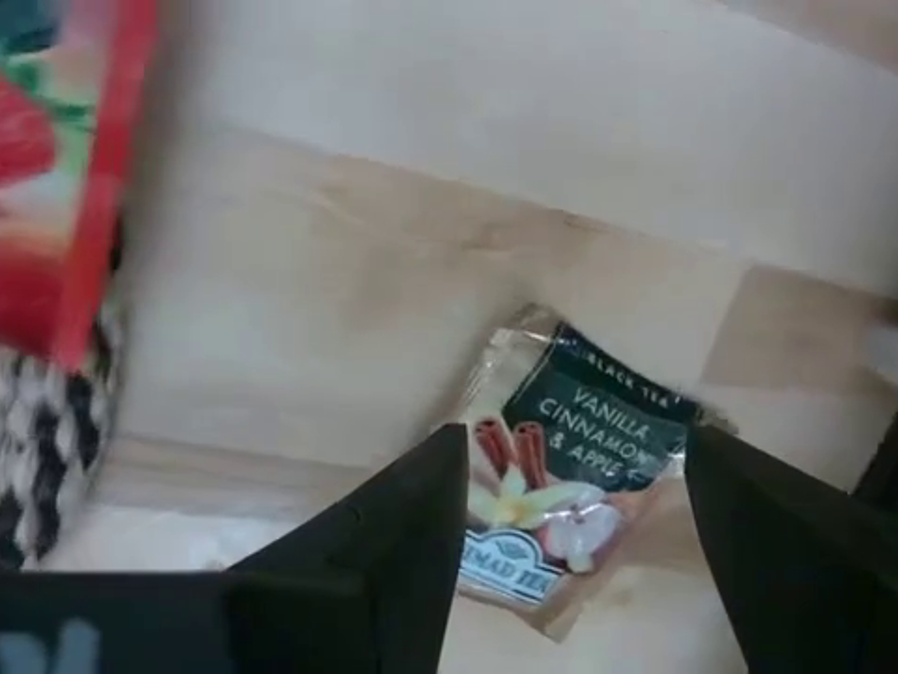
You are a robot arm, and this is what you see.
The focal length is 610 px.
The hand-frame displacement from the fingertips to the red strawberry sachet near x=25, y=100 is 8.7 centimeters left, 5.8 centimeters up and 0.3 centimeters forward.
The separation between the fingertips and the vanilla-cinnamon tea sachet near x=579, y=427 measures 2.3 centimeters.
